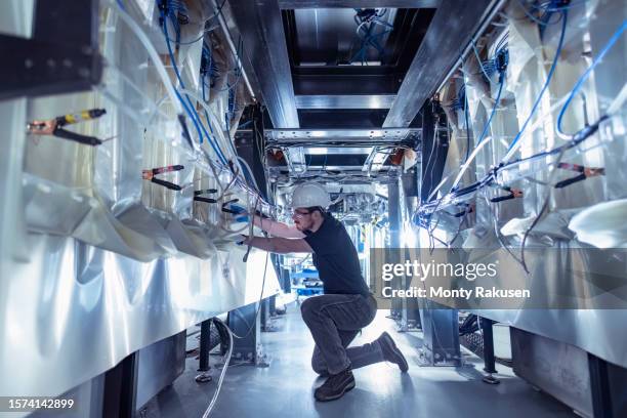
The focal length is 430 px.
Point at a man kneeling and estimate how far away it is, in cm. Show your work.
Location: (338, 291)
Opposite edges: (297, 186), (352, 387)
Size in pixels = sqrt((352 - 297)^2 + (387 - 186)^2) = 208 px
Physical size: about 129.3 cm
Distance from the camera = focal length * physical size / size in pixels = 430 * 129.3 / 208 = 267.3 cm
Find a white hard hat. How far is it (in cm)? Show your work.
Location: (309, 196)
Opposite edges: (292, 196), (330, 199)
Size in pixels = sqrt((330 - 292)^2 + (199 - 196)^2) = 38 px
Physical size: about 25.2 cm
Distance from the camera = focal length * physical size / size in pixels = 430 * 25.2 / 38 = 285.2 cm
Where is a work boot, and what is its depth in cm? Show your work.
Location: (392, 351)
Opposite edges: (381, 334), (406, 372)
Size in pixels = sqrt((406 - 381)^2 + (372 - 334)^2) = 45 px
Physical size: about 29.3 cm
Distance from the camera = focal length * physical size / size in pixels = 430 * 29.3 / 45 = 280.0 cm
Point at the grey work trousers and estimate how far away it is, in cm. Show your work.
Location: (340, 331)
Opposite edges: (332, 294), (347, 367)
Size in pixels = sqrt((347 - 332)^2 + (367 - 294)^2) = 75 px
Physical size: about 44.7 cm
Distance from the camera = focal length * physical size / size in pixels = 430 * 44.7 / 75 = 256.3 cm
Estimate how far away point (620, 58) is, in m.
1.444
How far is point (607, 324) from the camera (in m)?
1.591
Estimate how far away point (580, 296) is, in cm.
169.1
